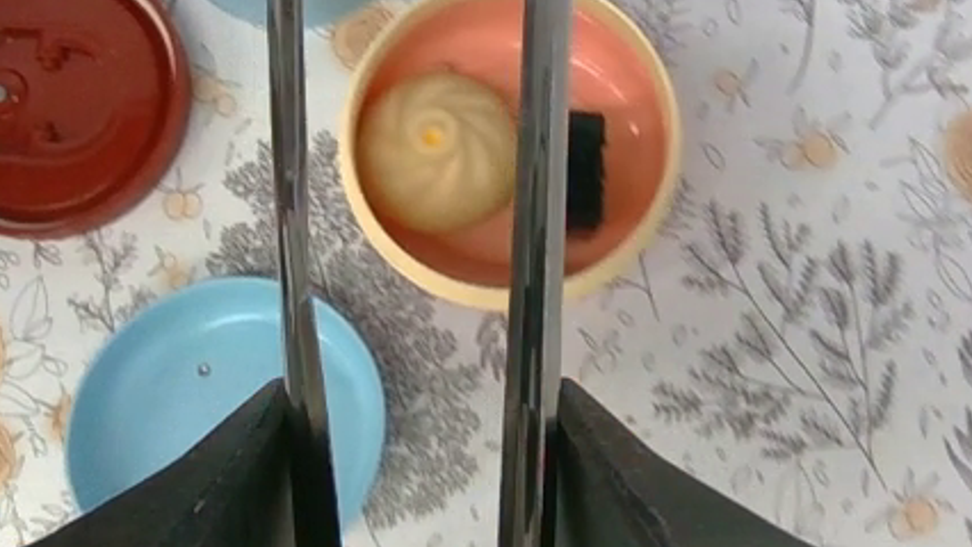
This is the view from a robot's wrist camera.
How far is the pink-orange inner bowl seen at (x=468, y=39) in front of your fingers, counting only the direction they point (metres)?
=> about 0.221 m
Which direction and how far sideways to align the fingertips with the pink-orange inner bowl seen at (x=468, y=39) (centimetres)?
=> right by 1.6 cm
